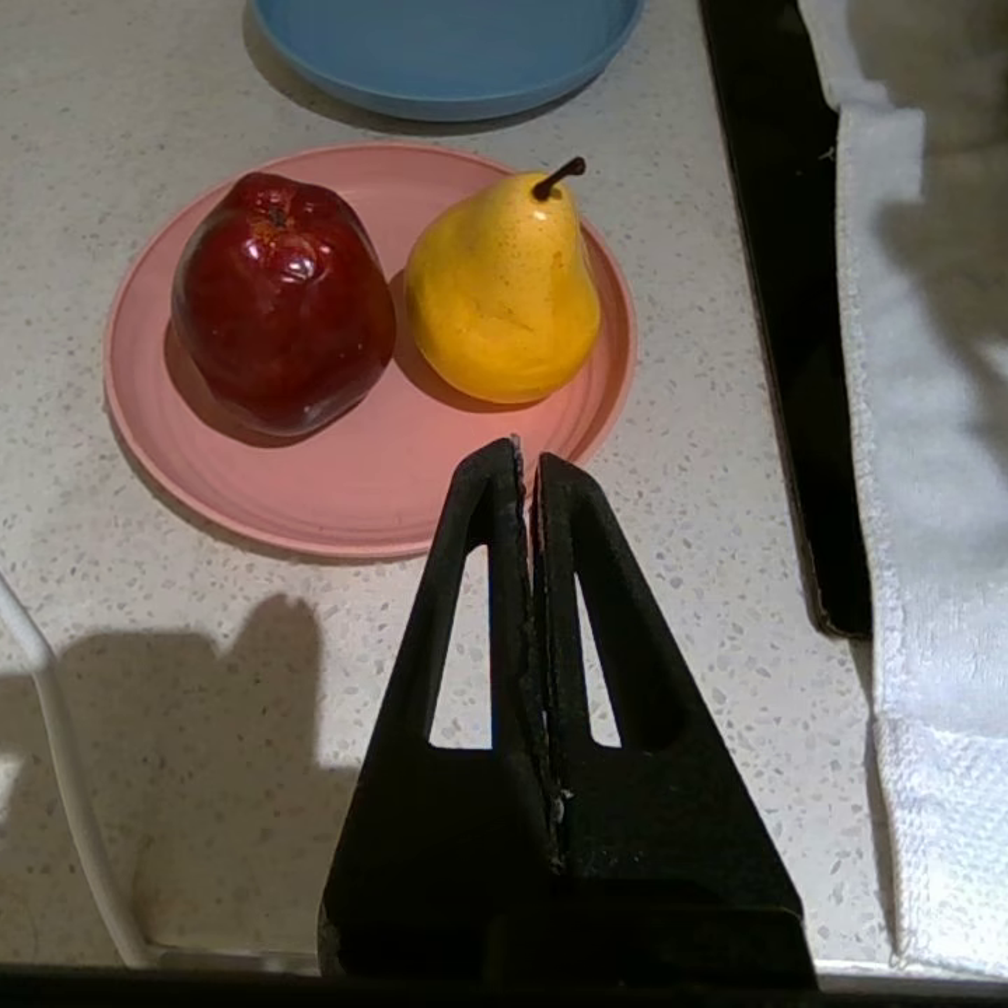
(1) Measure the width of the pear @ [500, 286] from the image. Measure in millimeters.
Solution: 62 mm
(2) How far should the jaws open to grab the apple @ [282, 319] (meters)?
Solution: 0.073 m
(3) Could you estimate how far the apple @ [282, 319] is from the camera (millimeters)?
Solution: 272 mm
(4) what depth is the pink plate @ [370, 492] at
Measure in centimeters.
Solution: 31.7 cm
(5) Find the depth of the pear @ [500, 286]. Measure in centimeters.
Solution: 28.6 cm
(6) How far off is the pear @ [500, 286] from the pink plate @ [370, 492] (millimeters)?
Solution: 83 mm
